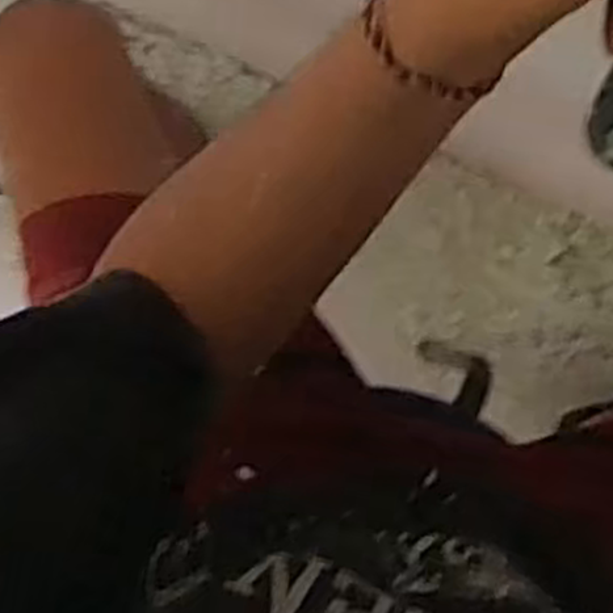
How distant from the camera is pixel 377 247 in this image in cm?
113.0

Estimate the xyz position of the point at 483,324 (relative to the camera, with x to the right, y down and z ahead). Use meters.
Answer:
(0.192, 0.019, 1.139)

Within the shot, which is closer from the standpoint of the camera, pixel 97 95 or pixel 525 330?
pixel 97 95

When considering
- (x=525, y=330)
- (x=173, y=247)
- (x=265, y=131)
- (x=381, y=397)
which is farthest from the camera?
(x=525, y=330)

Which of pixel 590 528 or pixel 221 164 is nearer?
pixel 221 164

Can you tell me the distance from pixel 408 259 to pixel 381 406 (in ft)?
1.656

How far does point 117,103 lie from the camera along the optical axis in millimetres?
728

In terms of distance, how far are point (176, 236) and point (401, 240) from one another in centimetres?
78.4

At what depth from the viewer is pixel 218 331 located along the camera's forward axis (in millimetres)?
384

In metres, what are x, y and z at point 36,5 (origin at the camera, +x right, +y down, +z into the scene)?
(-0.183, -0.203, 0.694)

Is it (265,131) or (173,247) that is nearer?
(265,131)

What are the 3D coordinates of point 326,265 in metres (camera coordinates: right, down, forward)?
(0.007, -0.015, 0.382)

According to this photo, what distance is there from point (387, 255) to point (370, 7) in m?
0.855

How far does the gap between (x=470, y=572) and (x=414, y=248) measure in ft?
2.436

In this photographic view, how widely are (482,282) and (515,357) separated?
0.088 meters

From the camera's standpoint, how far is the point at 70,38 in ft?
2.320

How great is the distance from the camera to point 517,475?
59.3 centimetres

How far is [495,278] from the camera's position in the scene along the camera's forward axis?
1.128 m

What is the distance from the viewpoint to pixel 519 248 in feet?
3.667

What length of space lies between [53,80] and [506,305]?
596 millimetres

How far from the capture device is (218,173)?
1.117 feet

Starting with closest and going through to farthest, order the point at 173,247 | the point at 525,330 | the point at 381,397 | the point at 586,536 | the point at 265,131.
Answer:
the point at 265,131 < the point at 173,247 < the point at 586,536 < the point at 381,397 < the point at 525,330

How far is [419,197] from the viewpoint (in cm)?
112.1
